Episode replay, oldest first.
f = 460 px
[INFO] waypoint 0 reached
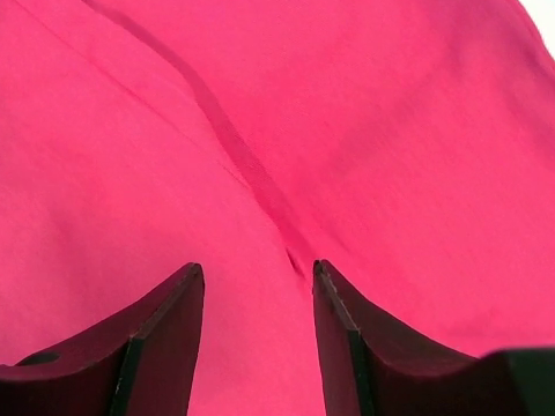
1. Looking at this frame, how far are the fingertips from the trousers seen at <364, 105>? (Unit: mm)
~174 mm
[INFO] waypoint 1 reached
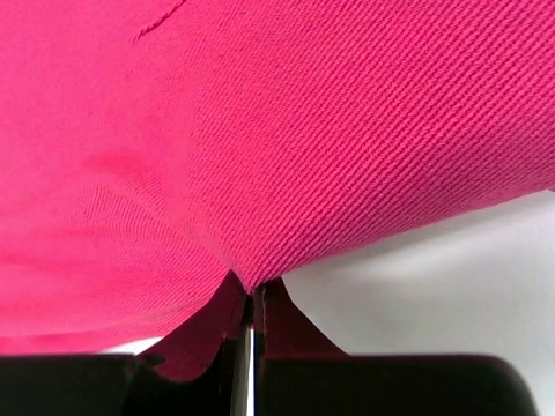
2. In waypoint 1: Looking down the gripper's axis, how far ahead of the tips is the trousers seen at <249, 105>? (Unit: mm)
~23 mm
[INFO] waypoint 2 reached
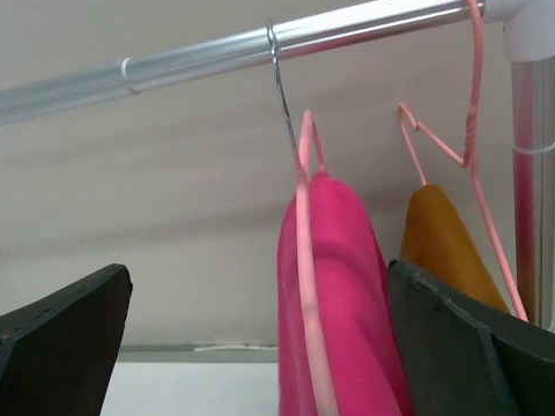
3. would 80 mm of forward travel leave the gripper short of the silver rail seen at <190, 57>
yes
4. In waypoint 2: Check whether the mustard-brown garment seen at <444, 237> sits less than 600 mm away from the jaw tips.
yes
